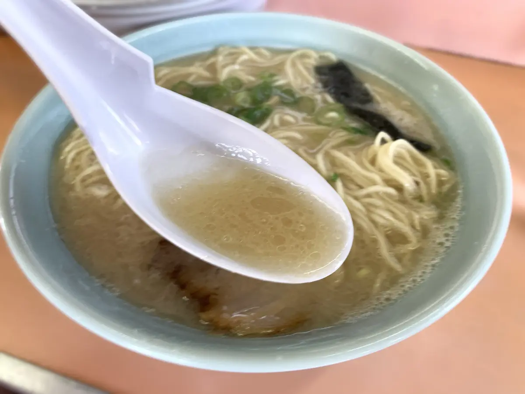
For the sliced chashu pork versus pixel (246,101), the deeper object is pixel (246,101).
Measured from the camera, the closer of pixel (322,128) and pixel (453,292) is pixel (453,292).
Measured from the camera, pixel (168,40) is 32.1 centimetres away.
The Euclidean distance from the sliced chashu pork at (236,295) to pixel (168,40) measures 15.2 centimetres.
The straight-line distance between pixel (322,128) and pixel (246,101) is 4.1 centimetres.
